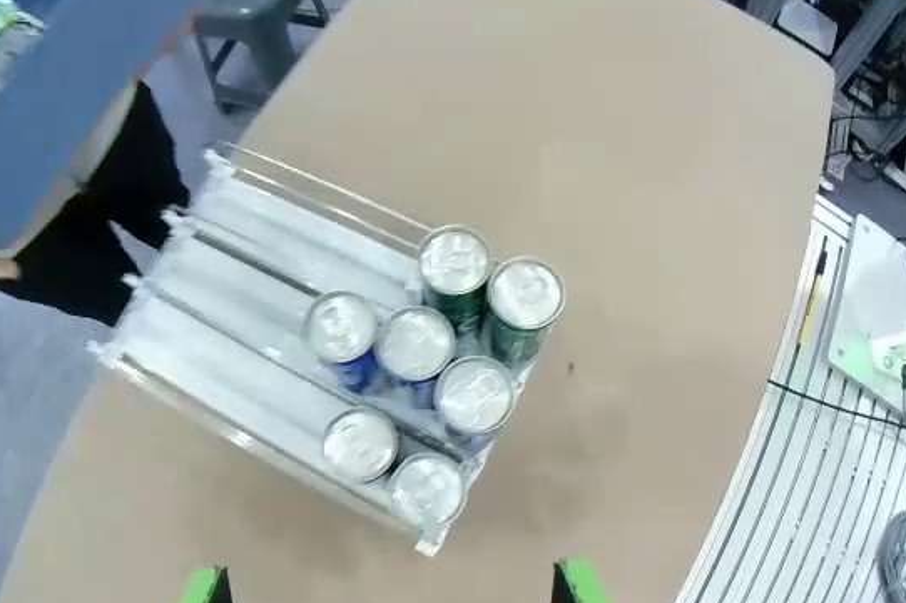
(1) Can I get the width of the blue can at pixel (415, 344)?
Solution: 4.8cm
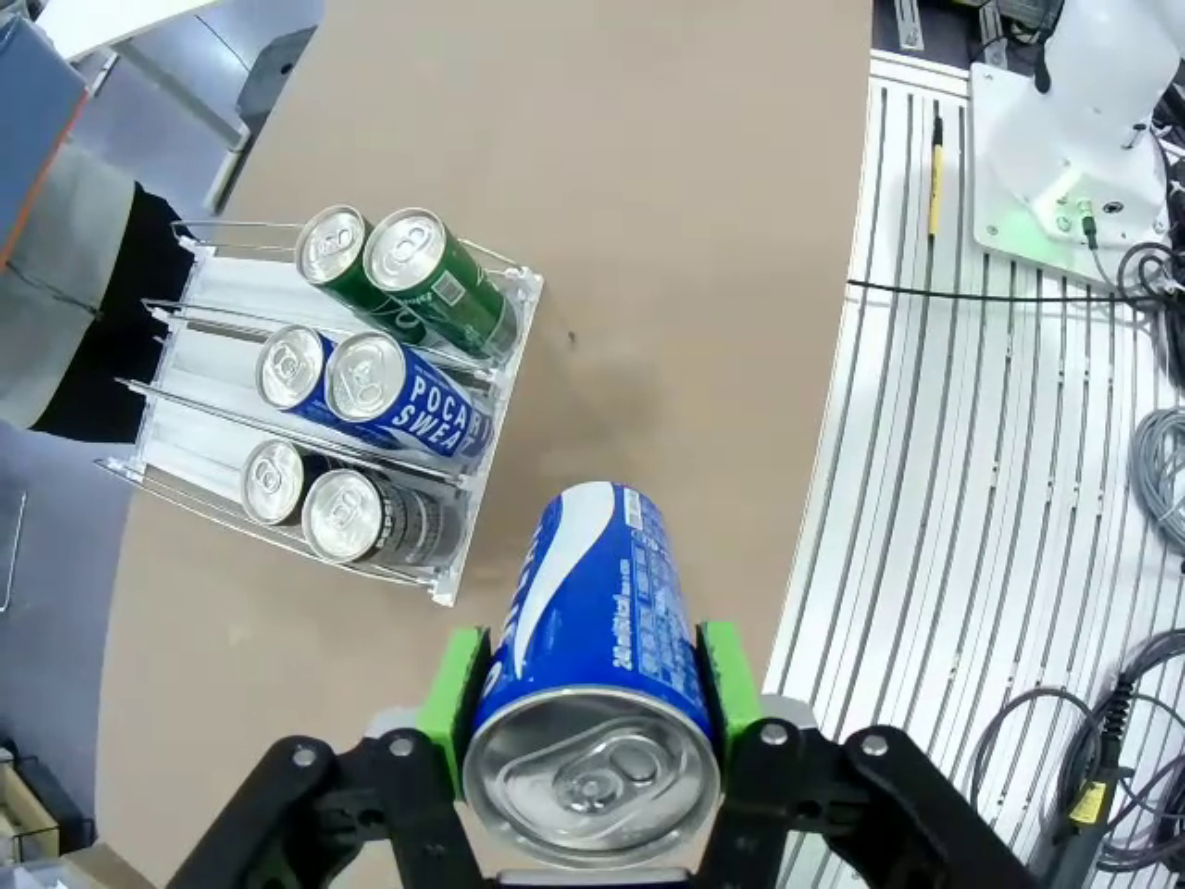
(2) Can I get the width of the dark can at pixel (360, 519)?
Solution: 5.0cm
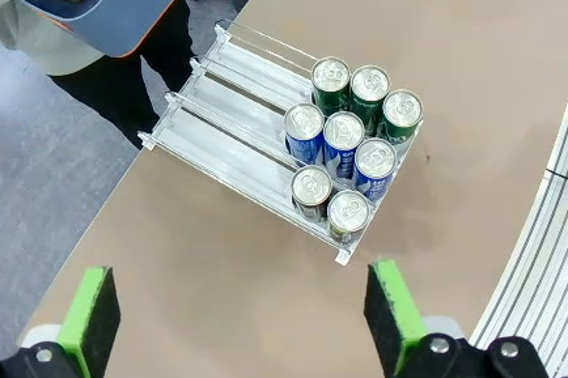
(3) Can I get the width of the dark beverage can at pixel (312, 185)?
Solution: 4.7cm
